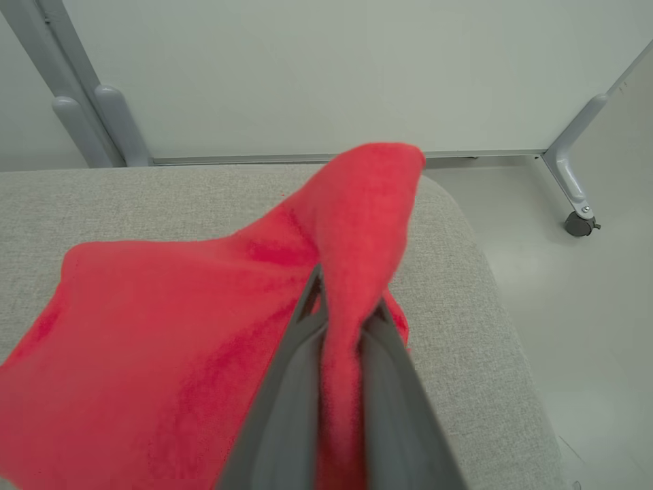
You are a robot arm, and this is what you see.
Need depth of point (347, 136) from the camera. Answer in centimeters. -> 66.6 cm
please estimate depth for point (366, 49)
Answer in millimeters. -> 511 mm
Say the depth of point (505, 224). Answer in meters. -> 0.757 m
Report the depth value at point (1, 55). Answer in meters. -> 0.419 m
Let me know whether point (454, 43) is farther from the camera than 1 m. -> No
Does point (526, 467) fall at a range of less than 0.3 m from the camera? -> Yes
